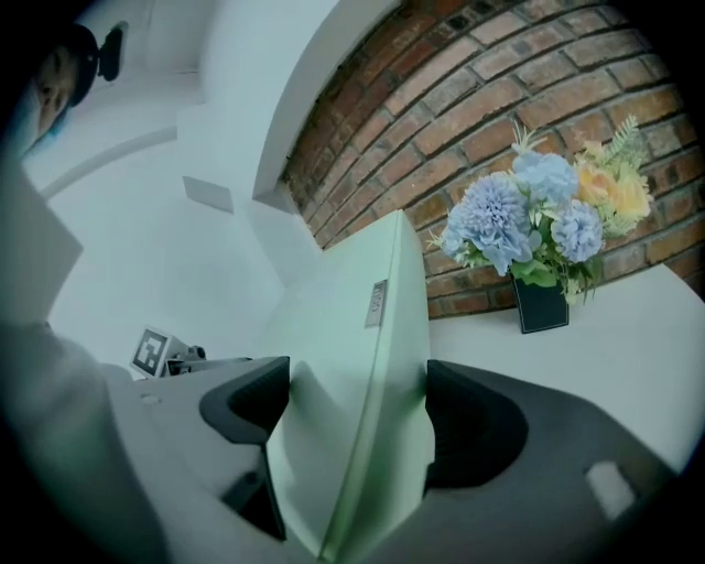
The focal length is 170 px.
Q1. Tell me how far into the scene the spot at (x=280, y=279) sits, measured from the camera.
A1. Somewhere near 53.9 cm.

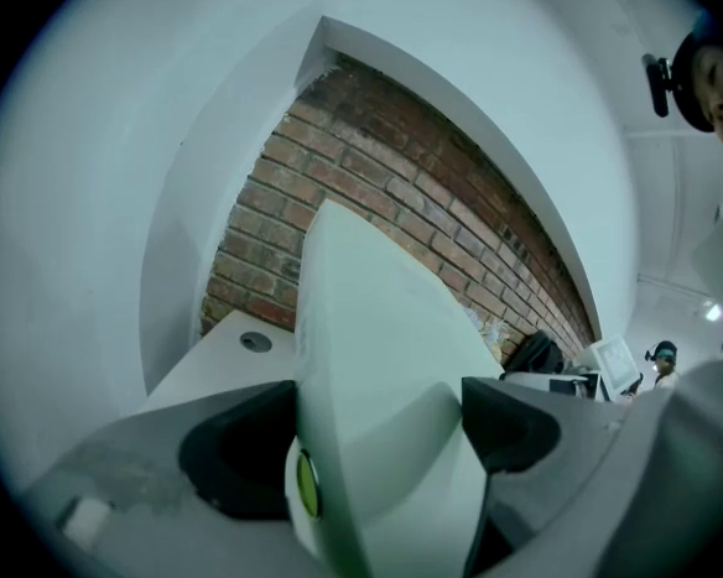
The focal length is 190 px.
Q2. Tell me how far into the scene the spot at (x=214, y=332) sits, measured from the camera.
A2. Somewhere near 31.5 cm.

